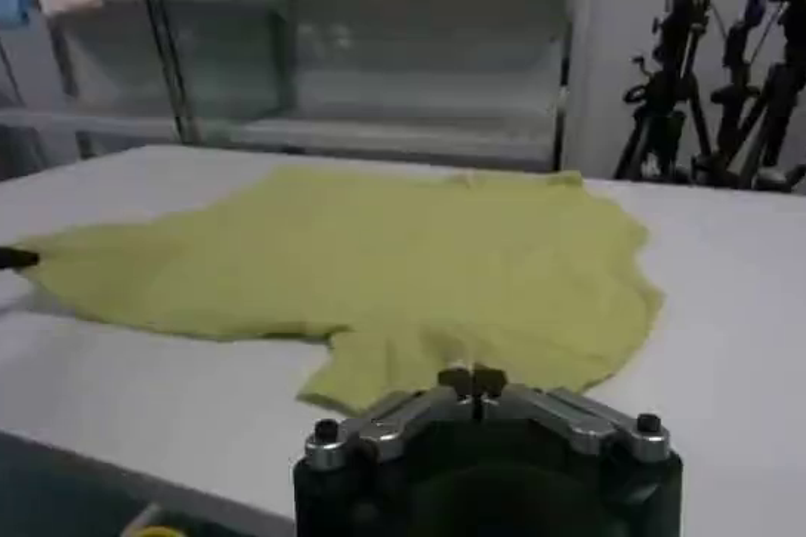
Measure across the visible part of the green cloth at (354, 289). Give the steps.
True span ~ 50.3 cm
Edge pixels: (39, 283), (660, 296)
Apparent span = sqrt((660 - 39)**2 + (296 - 283)**2) = 621 px
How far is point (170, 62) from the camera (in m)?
1.19
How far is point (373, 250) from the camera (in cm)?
48.4
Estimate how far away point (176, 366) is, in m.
0.33
